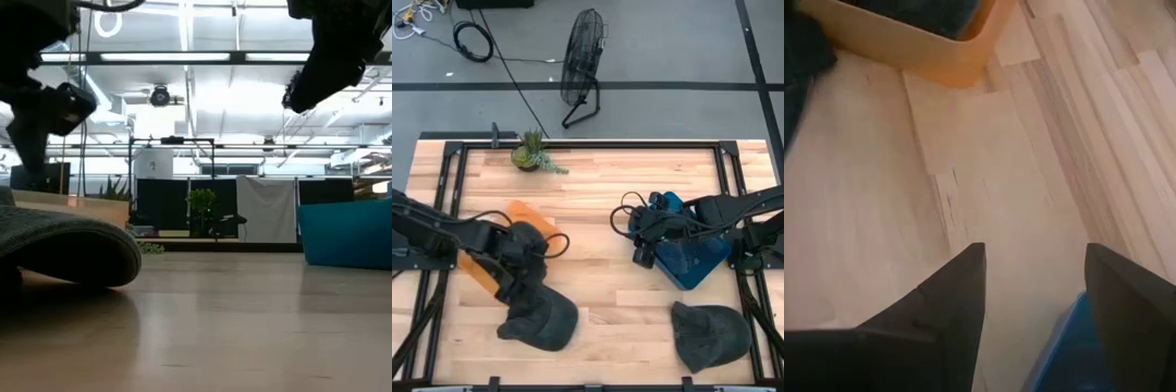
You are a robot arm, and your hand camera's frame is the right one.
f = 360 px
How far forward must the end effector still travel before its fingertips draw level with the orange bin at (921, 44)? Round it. About 9 inches.
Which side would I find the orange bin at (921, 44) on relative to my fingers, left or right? Left.
